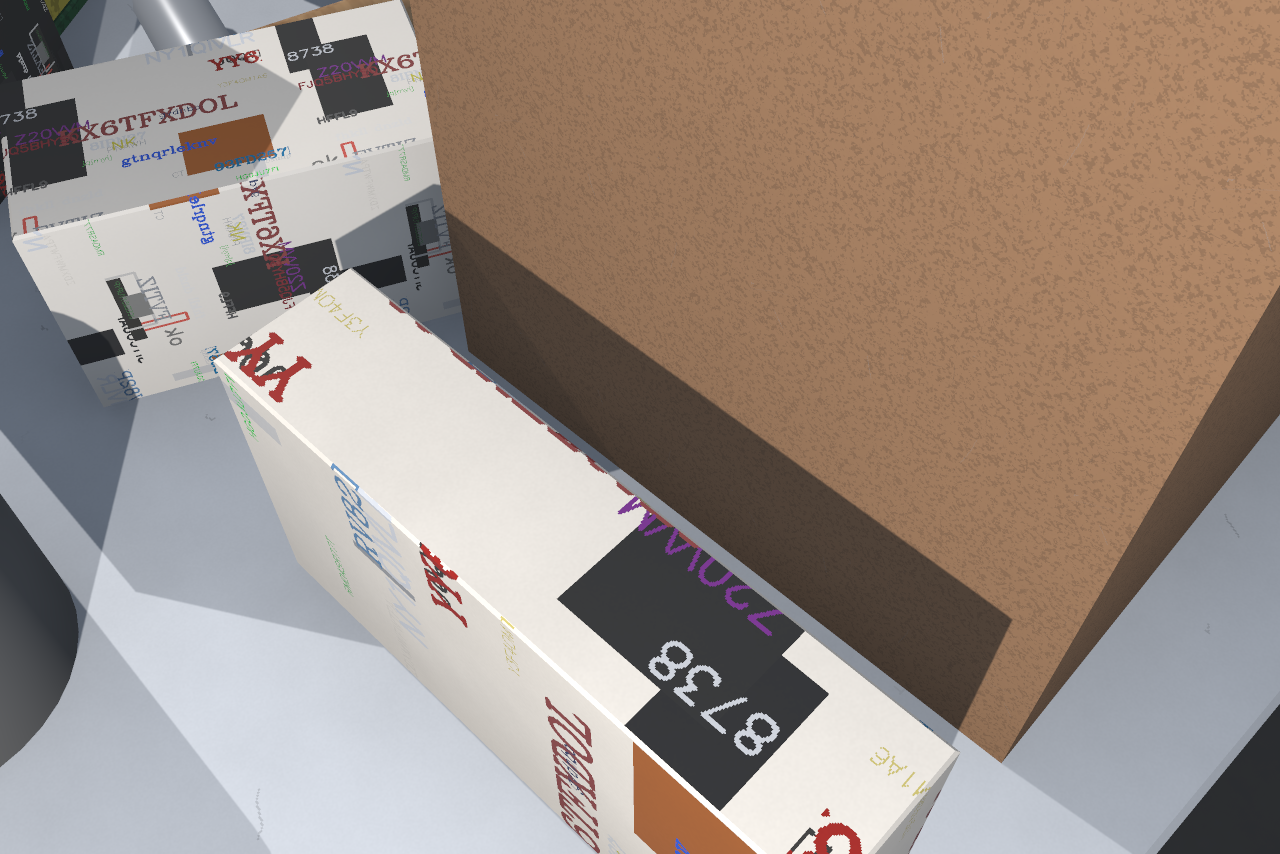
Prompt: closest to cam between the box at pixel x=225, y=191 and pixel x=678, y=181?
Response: Pixel x=678, y=181.

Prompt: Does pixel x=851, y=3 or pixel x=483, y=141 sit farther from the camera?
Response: Pixel x=483, y=141.

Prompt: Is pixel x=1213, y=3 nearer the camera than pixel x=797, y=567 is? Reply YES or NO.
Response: YES.

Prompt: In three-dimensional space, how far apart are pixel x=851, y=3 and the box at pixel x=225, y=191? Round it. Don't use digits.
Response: Twenty centimetres.

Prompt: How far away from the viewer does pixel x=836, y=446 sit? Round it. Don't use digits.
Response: Twenty-nine centimetres.

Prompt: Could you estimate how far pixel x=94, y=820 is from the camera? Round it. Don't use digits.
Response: Thirty-two centimetres.

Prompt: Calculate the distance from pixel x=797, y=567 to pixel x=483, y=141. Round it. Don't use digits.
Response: Fourteen centimetres.

